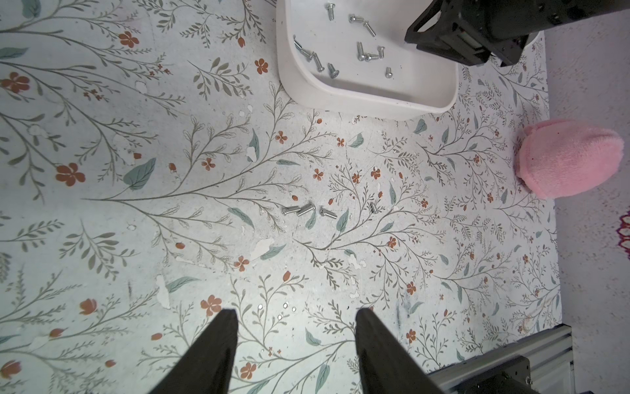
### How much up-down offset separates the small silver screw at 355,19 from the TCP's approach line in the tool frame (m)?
0.152 up

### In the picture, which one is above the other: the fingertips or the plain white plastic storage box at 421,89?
the plain white plastic storage box at 421,89

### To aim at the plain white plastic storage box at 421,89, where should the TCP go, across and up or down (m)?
0.184 to the right, 0.072 up

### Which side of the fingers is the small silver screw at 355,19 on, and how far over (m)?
0.076 to the right

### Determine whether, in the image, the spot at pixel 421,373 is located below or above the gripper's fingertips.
below

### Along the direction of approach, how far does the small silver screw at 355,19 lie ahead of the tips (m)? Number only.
0.306

